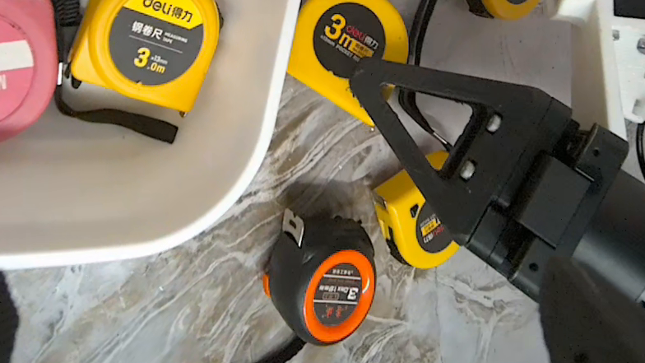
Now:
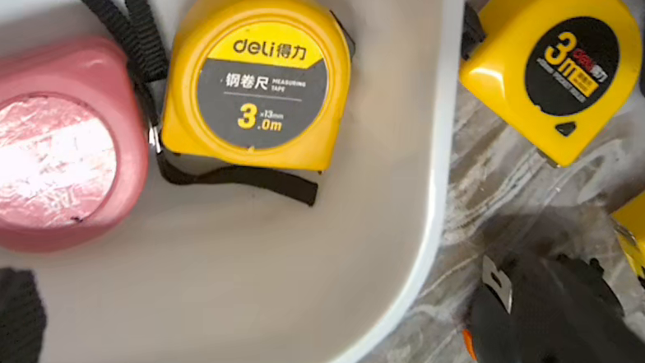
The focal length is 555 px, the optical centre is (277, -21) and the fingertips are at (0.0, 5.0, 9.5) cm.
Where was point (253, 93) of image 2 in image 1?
[149, 40]
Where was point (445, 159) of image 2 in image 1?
[271, 121]
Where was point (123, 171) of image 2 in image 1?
[36, 87]
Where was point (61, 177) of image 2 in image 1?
out of view
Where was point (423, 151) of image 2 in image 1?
[259, 107]
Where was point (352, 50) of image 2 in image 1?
[221, 24]
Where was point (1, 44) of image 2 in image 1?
out of view
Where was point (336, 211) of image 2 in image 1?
[188, 146]
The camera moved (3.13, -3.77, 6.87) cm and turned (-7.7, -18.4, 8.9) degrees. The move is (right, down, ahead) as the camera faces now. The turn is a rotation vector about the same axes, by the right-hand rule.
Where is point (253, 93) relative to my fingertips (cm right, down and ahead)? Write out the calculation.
Match in image 1: (149, 40)
Lens distortion: small
Corrected for the turn = (149, 40) rotated by (7.7, 18.4, -8.9) degrees = (334, -31)
Parallax in y = -31 - 93 = -124 px
Pixels from centre = -31 - (-21) = -10 px
Depth = (focal length × move down - pixels from centre × move ahead) / parallax = (555 × (-3.77) - (-10) × 6.87) / (-124) = (-2092.35 - (-68.7)) / (-124) = -2023.65 / (-124) = 16.3 cm
Right of the camera ≈ -0.7 cm
Down from the camera ≈ 3.1 cm
Offset = (right, down, depth) - fingertips = (-0.7, 3.1, 16.3) - (0.0, 5.0, 9.5) = (-0.7, -1.9, 6.8) cm
Would the fingertips close on that exact spot? no
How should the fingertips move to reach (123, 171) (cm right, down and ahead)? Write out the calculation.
Match in image 1: (36, 87)
Lens distortion: small
Corrected for the turn = (36, 87) rotated by (7.7, 18.4, -8.9) degrees = (242, 25)
Parallax in y = 25 - 171 = -146 px
Pixels from centre = 25 - (-21) = 46 px
Depth = (focal length × move down - pixels from centre × move ahead) / parallax = (555 × (-3.77) - 46 × 6.87) / (-146) = (-2092.35 - 316.02) / (-146) = -2408.37 / (-146) = 16.5 cm
Right of the camera ≈ -4.6 cm
Down from the camera ≈ 5.3 cm
Offset = (right, down, depth) - fingertips = (-4.6, 5.3, 16.5) - (0.0, 5.0, 9.5) = (-4.6, 0.3, 7.0) cm
Would the fingertips close on that exact spot? no
